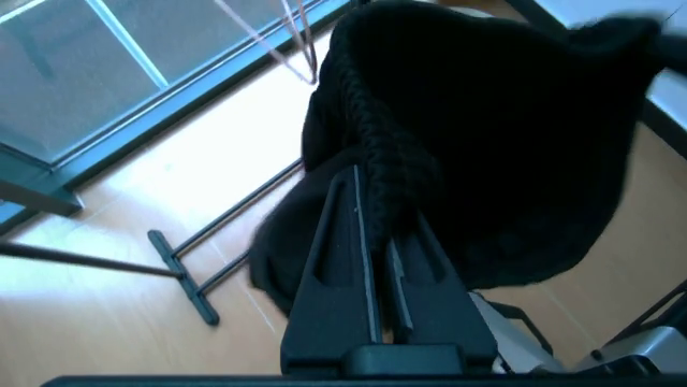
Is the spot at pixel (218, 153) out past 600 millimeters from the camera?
yes
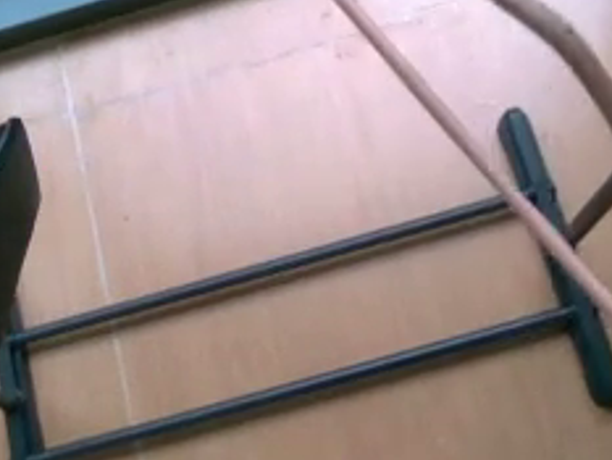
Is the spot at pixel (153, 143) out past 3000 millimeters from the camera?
no
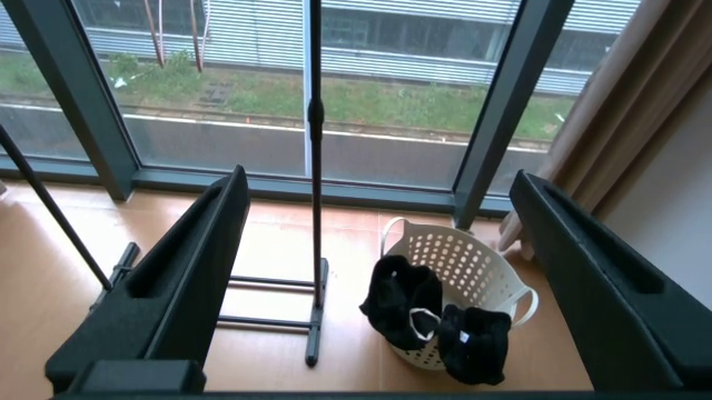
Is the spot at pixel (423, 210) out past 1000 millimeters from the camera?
yes
